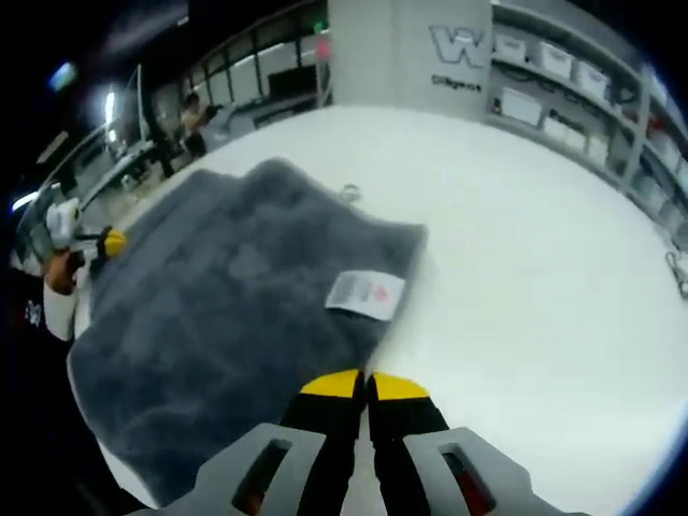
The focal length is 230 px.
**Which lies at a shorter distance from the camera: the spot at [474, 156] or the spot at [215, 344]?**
spot at [215, 344]

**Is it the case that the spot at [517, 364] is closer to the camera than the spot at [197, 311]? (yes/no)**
yes

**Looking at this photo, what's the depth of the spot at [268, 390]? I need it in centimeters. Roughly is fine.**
11

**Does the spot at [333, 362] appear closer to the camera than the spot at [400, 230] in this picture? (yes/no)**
yes

